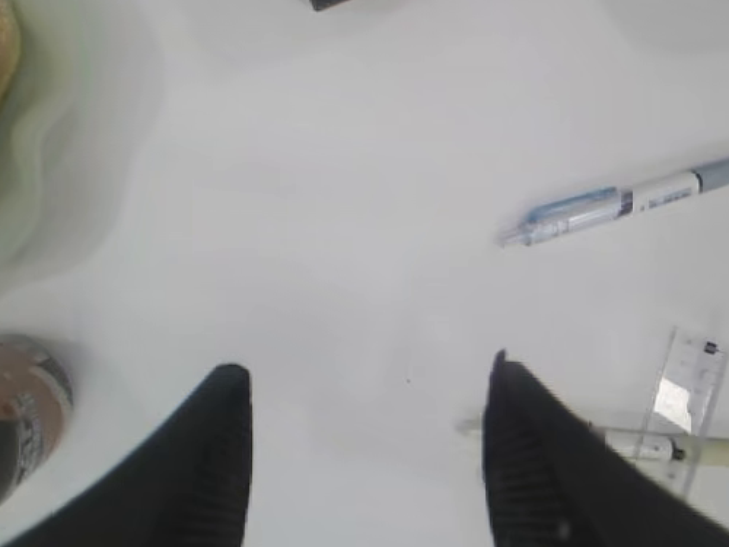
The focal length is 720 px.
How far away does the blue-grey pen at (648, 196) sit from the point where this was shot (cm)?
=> 32.0 centimeters
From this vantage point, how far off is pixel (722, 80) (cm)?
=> 33.0 centimeters
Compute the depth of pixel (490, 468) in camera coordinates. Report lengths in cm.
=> 11.8 centimeters
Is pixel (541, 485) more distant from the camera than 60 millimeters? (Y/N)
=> Y
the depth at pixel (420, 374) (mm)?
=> 320 millimeters
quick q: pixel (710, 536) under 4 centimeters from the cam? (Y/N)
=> N
